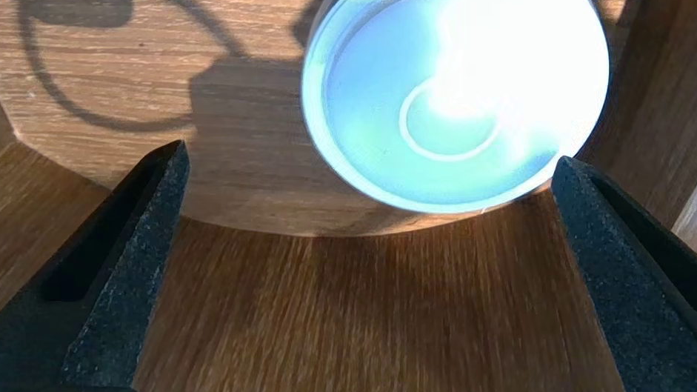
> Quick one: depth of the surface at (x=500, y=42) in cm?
12.0 centimeters.
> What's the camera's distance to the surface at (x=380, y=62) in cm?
12.5 centimeters.
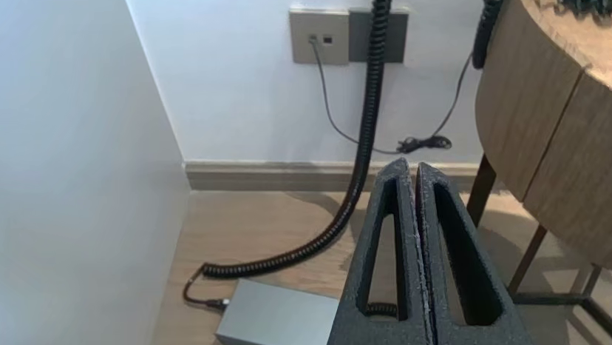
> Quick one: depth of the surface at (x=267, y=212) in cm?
100.6 centimeters.
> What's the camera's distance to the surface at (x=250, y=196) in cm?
104.0 centimeters.
